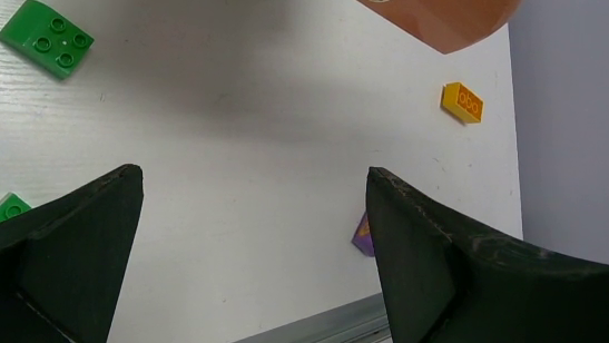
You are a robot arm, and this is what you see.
For the shortest reach from an image edge to the flat studded plate near (46, 39), should the arm enter from the left or right edge? Format: JSON
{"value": "left"}
If you faced the camera, which of your ears, right or left, would be nearer to the flat studded plate near (46, 39)? Format: JSON
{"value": "right"}
